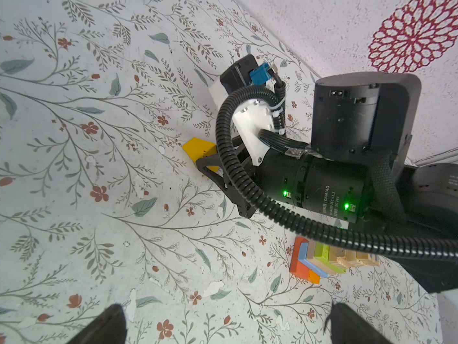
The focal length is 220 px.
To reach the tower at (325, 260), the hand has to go right.
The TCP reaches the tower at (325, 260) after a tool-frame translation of 147 mm right, 150 mm down and 190 mm forward.
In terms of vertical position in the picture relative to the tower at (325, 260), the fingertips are further down.
